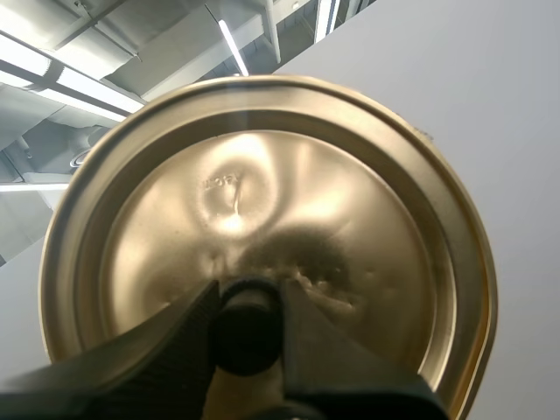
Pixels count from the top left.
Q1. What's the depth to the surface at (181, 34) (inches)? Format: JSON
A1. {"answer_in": 75.9}

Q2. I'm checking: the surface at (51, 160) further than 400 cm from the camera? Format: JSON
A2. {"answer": false}

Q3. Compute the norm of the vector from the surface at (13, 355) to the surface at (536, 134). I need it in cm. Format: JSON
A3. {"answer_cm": 53.2}

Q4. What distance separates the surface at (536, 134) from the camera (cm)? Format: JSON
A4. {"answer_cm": 30.9}

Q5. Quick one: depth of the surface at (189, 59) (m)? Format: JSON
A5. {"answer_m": 2.137}

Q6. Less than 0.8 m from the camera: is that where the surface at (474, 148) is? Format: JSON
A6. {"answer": true}

